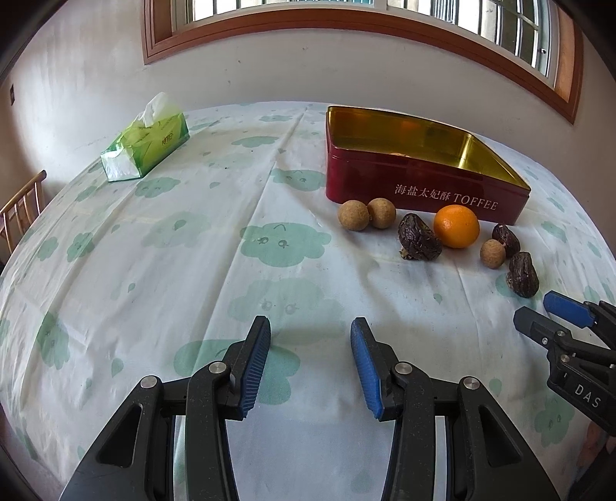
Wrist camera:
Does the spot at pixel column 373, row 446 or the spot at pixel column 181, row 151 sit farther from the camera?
The spot at pixel column 181, row 151

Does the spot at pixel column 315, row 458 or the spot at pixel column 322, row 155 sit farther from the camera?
The spot at pixel column 322, row 155

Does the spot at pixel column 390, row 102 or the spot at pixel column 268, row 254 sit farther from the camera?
The spot at pixel column 390, row 102

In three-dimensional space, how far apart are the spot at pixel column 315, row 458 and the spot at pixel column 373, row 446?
0.028 m

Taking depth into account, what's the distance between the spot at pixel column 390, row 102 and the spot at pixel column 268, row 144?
0.467 m

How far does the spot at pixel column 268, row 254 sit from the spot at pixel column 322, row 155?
0.170 m

